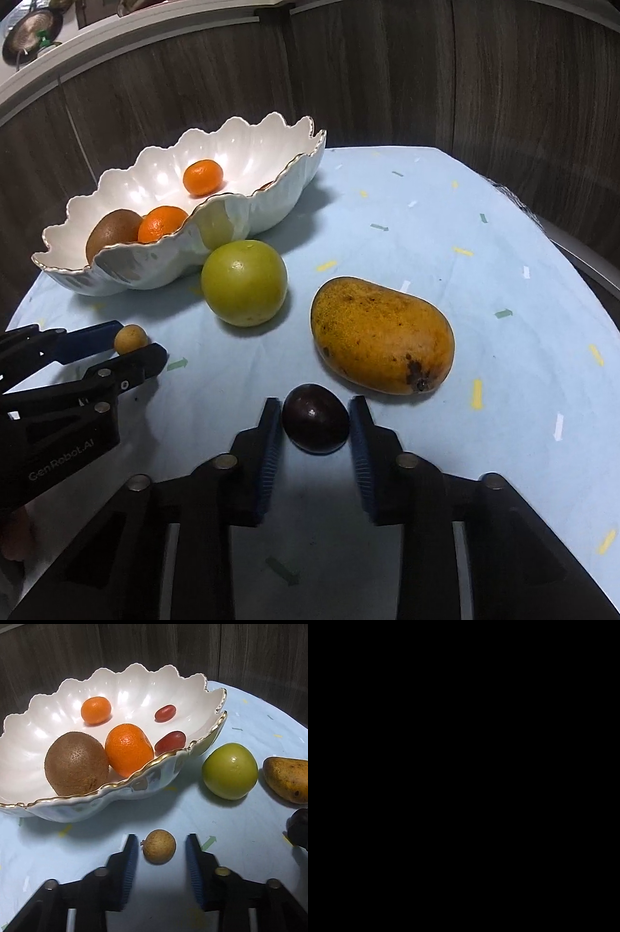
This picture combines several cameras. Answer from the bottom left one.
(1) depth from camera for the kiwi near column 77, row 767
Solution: 10.5 cm
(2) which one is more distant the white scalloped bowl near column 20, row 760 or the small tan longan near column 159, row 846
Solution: the white scalloped bowl
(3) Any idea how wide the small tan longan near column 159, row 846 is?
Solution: 2.2 cm
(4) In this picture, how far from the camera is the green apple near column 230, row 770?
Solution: 12.0 cm
